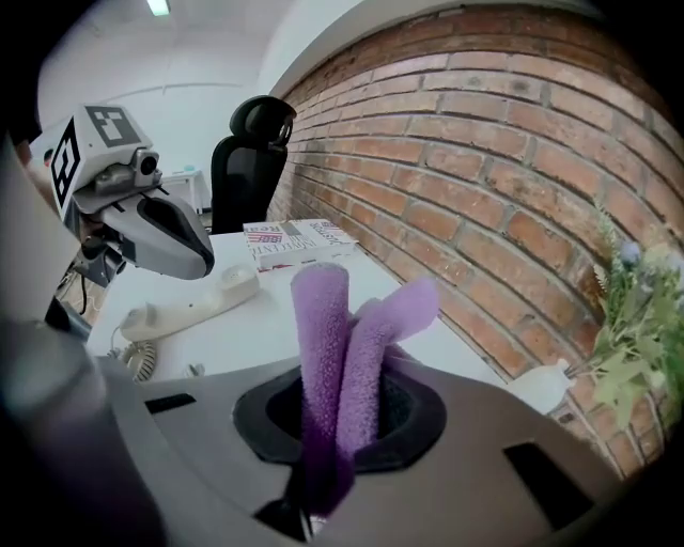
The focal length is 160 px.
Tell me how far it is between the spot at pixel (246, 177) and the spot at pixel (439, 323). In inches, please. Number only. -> 28.3
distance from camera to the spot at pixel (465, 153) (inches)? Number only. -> 7.8
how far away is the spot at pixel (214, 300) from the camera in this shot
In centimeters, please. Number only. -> 18.2
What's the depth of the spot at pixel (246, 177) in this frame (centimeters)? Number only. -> 47.4
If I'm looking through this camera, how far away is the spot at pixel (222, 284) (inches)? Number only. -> 7.5
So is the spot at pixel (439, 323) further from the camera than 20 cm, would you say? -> Yes
